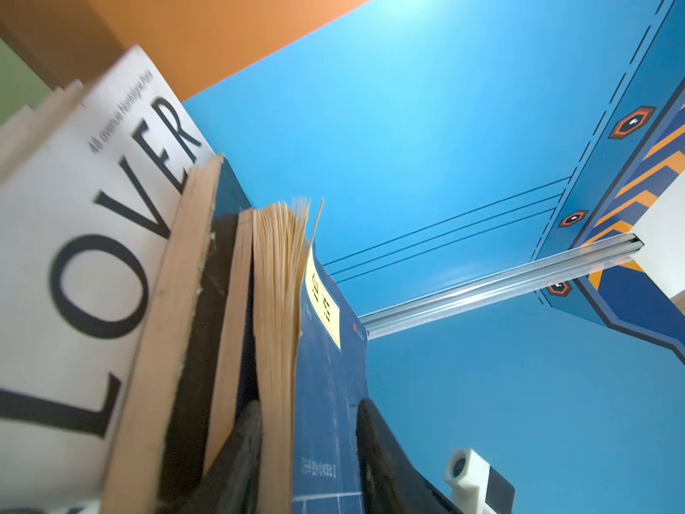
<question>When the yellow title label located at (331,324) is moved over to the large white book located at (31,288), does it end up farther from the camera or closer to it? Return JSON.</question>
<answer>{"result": "closer"}</answer>
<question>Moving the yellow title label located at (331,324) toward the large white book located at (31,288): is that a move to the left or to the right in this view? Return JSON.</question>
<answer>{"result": "left"}</answer>
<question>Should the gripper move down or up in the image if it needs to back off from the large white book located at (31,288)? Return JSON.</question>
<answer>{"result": "down"}</answer>
